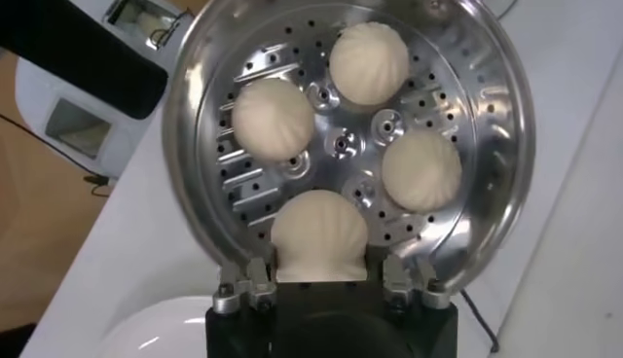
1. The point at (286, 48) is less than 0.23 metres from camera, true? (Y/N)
N
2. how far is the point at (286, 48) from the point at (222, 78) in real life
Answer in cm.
7.0 centimetres
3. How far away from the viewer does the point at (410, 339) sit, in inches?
5.2 inches
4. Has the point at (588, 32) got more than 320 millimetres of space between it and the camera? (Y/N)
Y
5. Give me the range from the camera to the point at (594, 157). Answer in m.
0.507 metres
